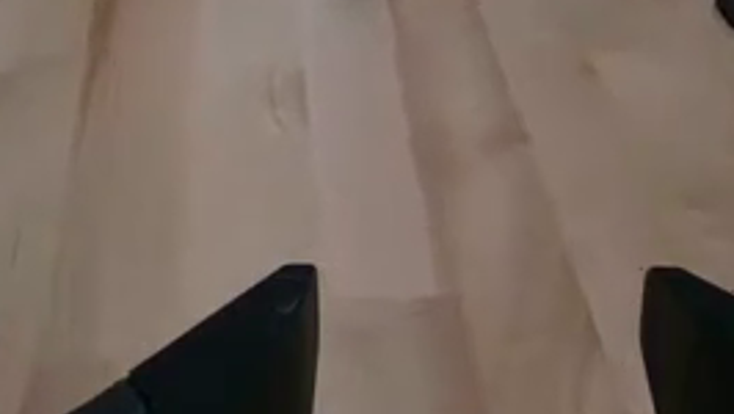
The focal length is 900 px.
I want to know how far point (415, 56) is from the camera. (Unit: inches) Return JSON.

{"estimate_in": 16.1}

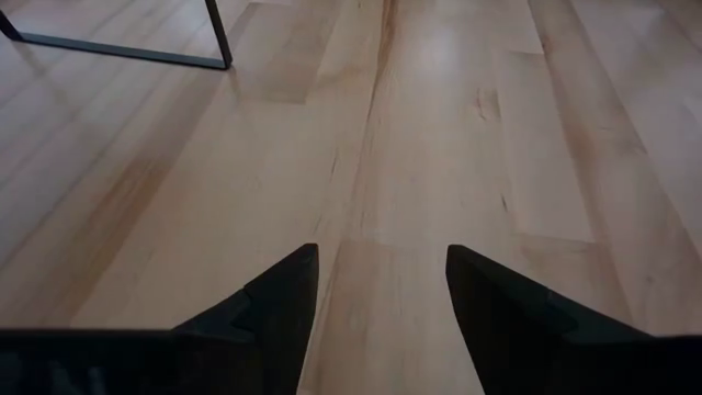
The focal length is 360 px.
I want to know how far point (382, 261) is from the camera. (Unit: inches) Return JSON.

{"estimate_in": 7.0}

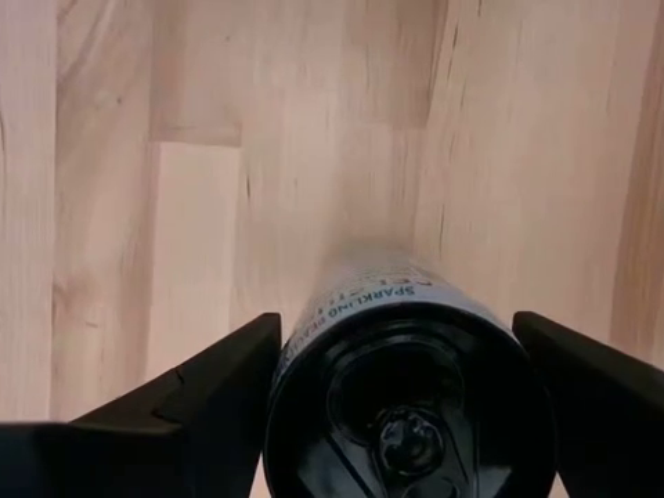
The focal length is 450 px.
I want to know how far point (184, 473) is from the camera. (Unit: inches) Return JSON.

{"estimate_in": 2.4}

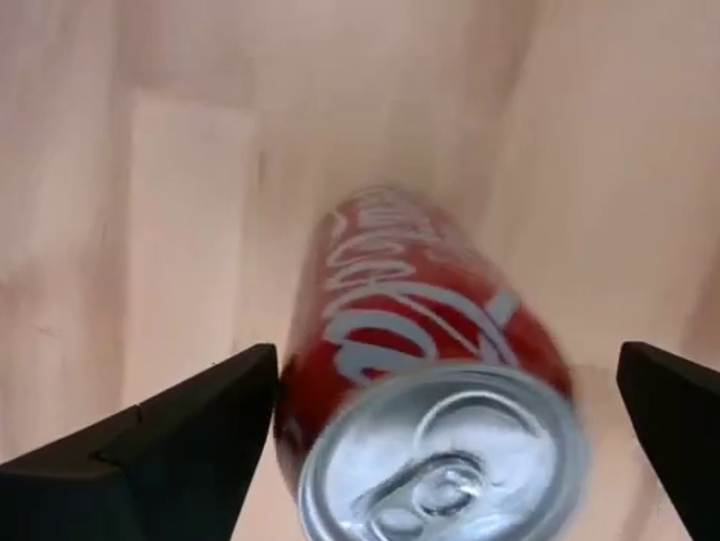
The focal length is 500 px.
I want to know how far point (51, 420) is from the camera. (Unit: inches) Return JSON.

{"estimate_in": 8.8}

